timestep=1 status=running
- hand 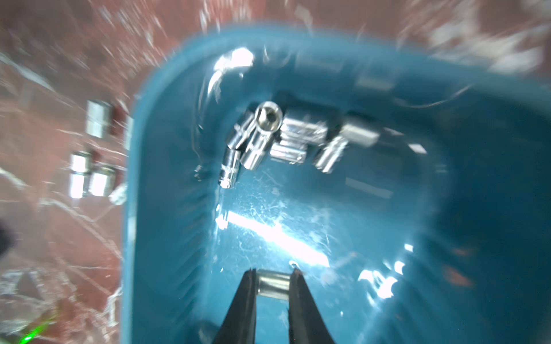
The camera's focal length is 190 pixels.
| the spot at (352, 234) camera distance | 132 millimetres |
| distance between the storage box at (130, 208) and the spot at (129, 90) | 105 millimetres |
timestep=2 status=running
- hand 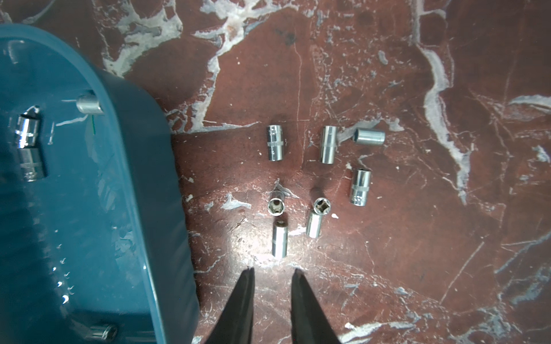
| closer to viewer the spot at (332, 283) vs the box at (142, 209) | The box at (142, 209) |
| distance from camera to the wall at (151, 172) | 117 millimetres |
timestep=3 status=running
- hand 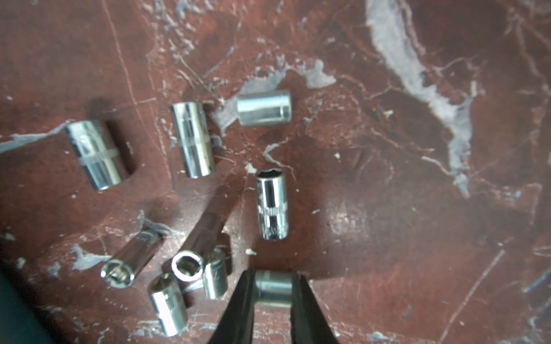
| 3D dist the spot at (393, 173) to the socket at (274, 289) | 71 millimetres |
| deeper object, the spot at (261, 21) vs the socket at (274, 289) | The socket at (274, 289) |
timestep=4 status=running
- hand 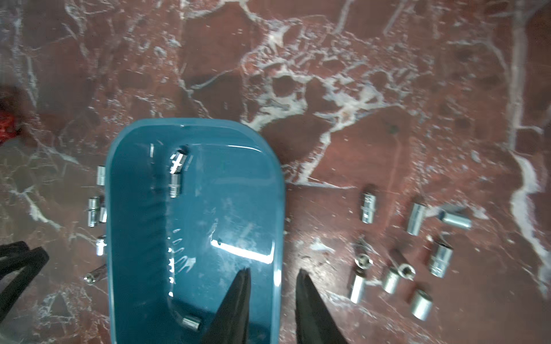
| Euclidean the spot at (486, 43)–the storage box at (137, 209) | 345 millimetres |
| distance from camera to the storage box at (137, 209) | 201 millimetres |
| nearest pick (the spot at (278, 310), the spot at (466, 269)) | The spot at (278, 310) |
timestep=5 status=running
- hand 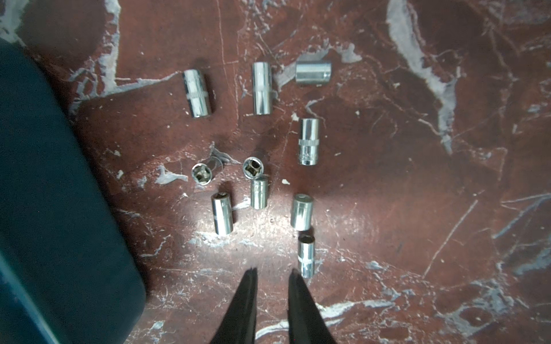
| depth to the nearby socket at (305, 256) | 133 millimetres |
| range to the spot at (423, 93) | 110 millimetres |
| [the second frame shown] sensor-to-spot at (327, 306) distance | 176 millimetres |
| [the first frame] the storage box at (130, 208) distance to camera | 83 millimetres |
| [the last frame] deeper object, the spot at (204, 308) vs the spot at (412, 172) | The spot at (204, 308) |
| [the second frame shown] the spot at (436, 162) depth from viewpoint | 149 millimetres |
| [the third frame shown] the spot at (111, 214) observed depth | 94 millimetres |
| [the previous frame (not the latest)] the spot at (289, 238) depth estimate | 209 millimetres |
